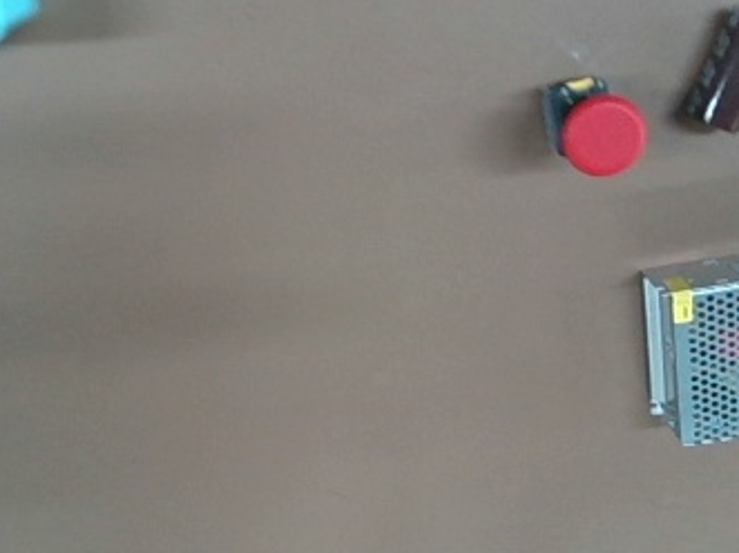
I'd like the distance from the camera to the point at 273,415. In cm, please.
53.7 centimeters
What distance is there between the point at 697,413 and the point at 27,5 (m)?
0.429 meters
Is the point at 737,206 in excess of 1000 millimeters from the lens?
no
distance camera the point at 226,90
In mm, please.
468 millimeters
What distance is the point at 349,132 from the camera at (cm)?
47.8 centimeters
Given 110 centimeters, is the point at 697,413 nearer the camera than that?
yes
